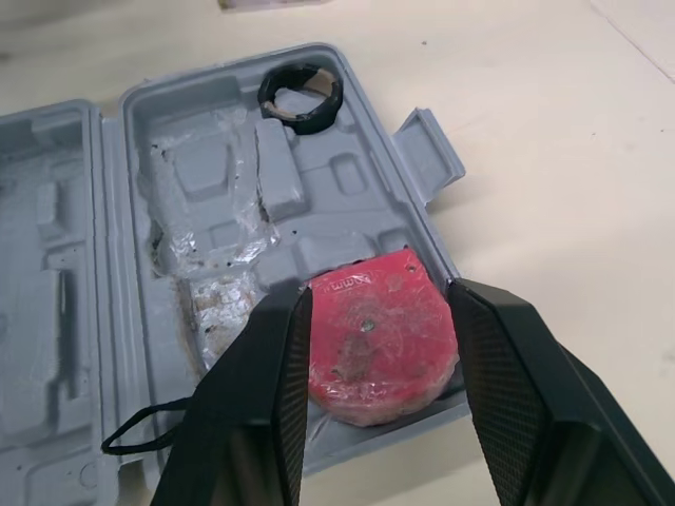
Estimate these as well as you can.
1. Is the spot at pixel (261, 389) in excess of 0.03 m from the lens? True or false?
true
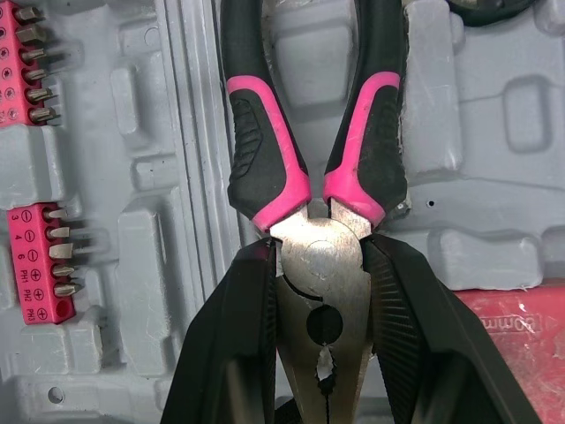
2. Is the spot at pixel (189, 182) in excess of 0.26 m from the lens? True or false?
false
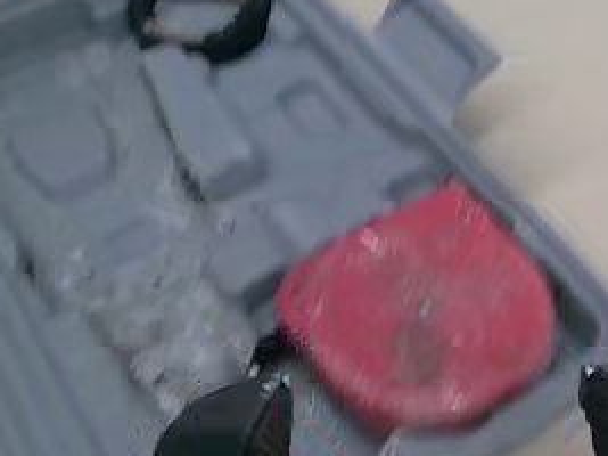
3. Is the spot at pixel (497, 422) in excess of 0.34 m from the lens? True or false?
false
